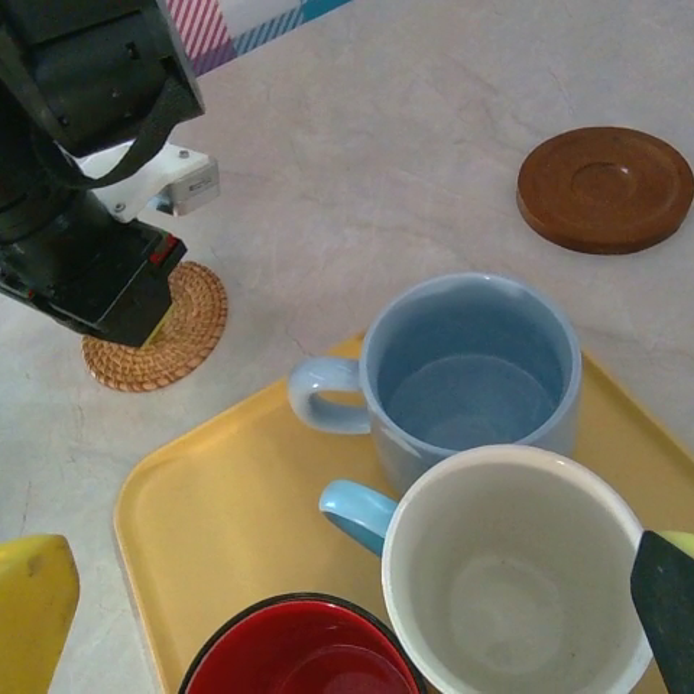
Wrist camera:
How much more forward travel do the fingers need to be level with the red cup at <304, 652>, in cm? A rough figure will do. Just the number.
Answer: 10
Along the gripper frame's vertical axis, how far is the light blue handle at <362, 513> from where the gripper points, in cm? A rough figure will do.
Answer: 7 down
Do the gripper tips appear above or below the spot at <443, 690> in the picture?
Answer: Above
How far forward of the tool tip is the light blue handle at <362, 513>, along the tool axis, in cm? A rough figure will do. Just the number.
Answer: 9
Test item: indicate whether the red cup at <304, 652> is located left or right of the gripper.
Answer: left
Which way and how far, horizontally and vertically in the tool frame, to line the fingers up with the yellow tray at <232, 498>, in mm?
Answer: 66 to the left and 141 down
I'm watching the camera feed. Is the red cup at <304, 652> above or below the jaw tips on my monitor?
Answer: Below
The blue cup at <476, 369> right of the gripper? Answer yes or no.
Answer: Yes
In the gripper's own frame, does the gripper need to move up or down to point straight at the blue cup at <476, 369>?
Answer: down
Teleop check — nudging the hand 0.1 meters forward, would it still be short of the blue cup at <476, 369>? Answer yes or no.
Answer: Yes
